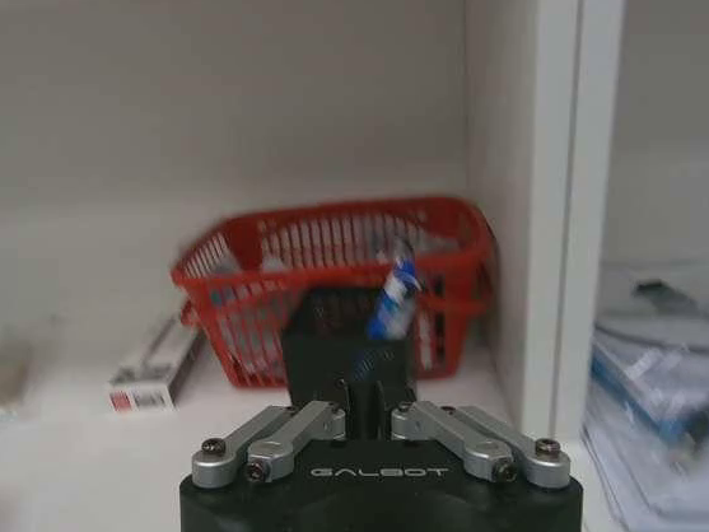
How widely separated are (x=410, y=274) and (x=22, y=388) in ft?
1.243

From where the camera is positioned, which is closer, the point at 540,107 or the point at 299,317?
the point at 540,107

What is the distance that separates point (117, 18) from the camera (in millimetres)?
464

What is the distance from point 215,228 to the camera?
0.488 meters

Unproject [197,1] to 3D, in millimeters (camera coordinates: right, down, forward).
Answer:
(-143, -242, 455)

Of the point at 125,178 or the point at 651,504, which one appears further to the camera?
the point at 125,178

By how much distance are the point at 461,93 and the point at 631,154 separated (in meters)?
0.177

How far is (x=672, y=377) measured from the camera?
310 millimetres

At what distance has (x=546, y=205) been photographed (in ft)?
0.885

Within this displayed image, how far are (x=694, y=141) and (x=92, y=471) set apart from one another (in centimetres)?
59.2

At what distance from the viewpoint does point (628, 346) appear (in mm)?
335

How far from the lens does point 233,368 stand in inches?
15.94

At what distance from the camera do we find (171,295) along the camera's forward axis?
569 mm

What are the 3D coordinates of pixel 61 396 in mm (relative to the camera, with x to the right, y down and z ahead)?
(-268, 120, 440)

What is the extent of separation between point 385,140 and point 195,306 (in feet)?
0.802

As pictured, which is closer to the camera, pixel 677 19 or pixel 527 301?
pixel 527 301

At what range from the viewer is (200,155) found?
0.508 meters
